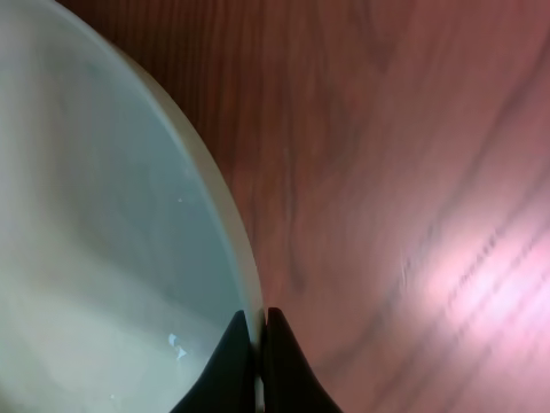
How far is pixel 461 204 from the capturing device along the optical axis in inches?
6.13

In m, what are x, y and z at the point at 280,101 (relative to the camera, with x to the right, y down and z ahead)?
(0.002, -0.044, 0.155)

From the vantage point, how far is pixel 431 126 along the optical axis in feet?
0.492

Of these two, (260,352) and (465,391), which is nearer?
(260,352)

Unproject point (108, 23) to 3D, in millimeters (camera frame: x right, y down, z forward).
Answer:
(-73, -80, 157)

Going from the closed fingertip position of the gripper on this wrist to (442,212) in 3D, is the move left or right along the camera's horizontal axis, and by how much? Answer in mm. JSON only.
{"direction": "right", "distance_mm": 75}

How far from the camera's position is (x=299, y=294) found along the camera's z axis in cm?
17.5

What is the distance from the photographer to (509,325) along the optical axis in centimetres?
16.5

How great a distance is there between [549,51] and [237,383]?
0.514 ft

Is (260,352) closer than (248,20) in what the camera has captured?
Yes

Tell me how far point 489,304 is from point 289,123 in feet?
0.379

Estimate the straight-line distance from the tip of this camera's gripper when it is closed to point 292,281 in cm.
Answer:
8.0

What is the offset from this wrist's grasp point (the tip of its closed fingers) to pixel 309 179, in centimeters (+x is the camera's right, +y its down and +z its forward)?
(2.1, -4.6, 6.7)

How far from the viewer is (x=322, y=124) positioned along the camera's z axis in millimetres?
155

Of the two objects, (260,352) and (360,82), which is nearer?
(260,352)

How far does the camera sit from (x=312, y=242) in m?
0.168

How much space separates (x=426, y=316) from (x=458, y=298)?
1.5cm

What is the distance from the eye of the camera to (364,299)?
6.73 inches

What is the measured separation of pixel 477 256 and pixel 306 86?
10.0 centimetres

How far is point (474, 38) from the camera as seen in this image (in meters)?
0.141

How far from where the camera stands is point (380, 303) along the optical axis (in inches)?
6.71

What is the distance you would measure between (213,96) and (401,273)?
0.112m

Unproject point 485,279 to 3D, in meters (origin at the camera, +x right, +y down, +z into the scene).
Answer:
(0.089, 0.031, 0.162)

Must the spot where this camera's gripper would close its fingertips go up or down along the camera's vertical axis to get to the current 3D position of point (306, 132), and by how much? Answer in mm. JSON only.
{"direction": "up", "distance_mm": 65}
